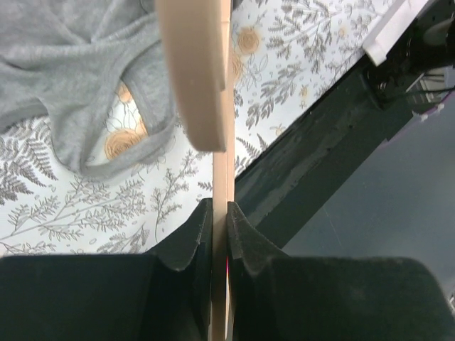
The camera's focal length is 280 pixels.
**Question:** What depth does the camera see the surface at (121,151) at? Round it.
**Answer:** around 0.30 m

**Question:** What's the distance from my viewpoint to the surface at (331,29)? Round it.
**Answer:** around 0.36 m

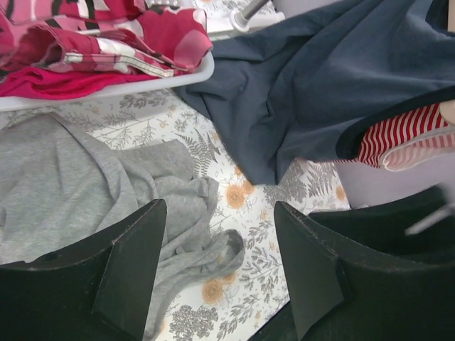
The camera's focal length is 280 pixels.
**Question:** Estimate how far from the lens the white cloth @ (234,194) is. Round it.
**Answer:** around 0.53 m

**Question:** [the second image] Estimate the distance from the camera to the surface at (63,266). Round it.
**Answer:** around 0.06 m

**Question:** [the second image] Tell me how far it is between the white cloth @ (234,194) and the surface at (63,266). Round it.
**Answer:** around 0.48 m

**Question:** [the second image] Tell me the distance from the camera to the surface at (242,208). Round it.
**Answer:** around 0.54 m

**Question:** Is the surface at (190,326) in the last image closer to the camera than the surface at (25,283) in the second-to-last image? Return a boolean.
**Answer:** false

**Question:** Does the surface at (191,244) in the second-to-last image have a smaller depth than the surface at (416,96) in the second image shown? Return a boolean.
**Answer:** true

